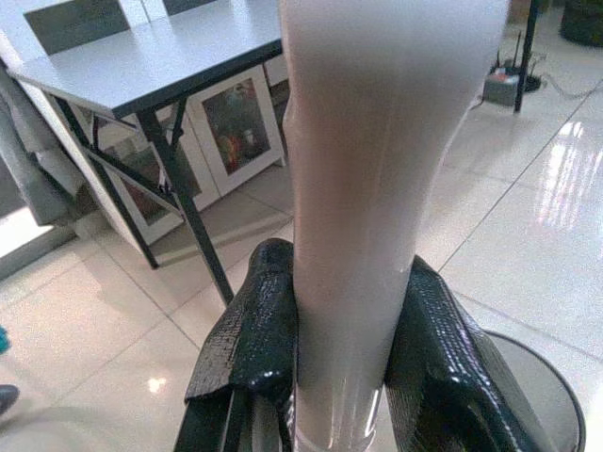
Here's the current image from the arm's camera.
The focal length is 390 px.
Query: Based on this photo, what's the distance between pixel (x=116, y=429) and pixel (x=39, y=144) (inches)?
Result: 33.2 inches
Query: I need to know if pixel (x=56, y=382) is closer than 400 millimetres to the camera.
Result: No
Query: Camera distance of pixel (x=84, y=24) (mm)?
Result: 920 millimetres
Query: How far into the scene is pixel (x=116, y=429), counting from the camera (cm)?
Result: 83.3 centimetres
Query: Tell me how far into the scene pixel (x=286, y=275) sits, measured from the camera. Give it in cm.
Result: 7.0 centimetres
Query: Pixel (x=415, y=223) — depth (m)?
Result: 0.060 metres
